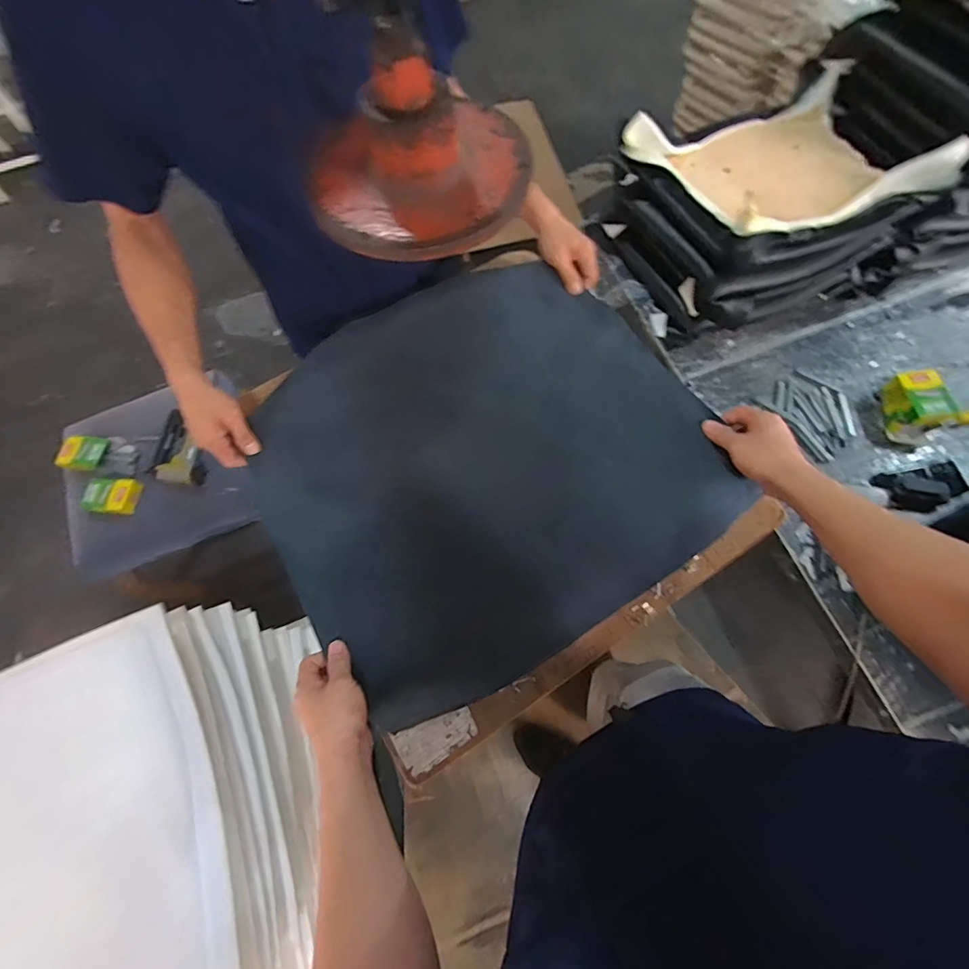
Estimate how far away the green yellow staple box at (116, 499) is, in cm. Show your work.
Endpoints: (83, 494), (140, 497)
Physical span ≈ 13.8 cm
Span in pixels = √((140 - 83)² + (497 - 494)²) = 57 px
Focal length ≈ 460 px
Depth = focal length × physical span / span in pixels = 460 × 13.8 / 57 = 111.4 cm
